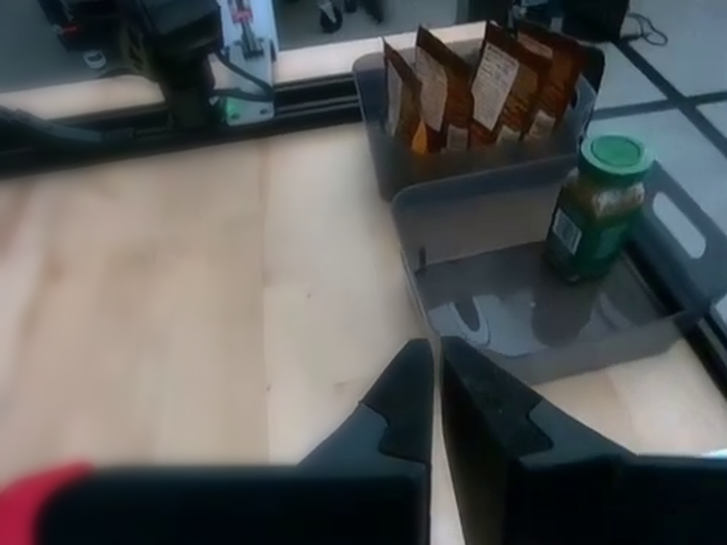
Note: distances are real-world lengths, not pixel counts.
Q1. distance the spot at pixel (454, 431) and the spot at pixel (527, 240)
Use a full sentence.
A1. In the real scene, the spot at pixel (454, 431) and the spot at pixel (527, 240) are separated by 36.6 centimetres, point to point.

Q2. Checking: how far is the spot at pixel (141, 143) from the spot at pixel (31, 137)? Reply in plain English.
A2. Straight-line distance, the spot at pixel (141, 143) to the spot at pixel (31, 137): 10.2 centimetres.

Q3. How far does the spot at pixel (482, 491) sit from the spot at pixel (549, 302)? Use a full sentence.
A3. The actual distance between the spot at pixel (549, 302) and the spot at pixel (482, 491) is close to 34.0 centimetres.

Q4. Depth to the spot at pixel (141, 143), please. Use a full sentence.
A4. The range from the camera to the spot at pixel (141, 143) is 54.0 centimetres.

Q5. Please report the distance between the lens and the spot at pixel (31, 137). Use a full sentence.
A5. In camera coordinates, the spot at pixel (31, 137) has a depth of 51.2 centimetres.

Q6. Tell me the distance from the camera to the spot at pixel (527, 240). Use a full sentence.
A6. Along the camera's viewing axis, the spot at pixel (527, 240) is 42.4 centimetres out.

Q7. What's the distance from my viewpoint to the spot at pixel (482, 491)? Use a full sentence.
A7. The photo places the spot at pixel (482, 491) at a depth of 6.7 centimetres.

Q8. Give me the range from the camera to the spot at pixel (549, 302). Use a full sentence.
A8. The distance between the lens and the spot at pixel (549, 302) is 38.2 centimetres.

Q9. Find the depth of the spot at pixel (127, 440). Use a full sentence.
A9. Seen from the camera, the spot at pixel (127, 440) lies at a depth of 34.3 centimetres.

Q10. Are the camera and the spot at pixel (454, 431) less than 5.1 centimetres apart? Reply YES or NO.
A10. NO

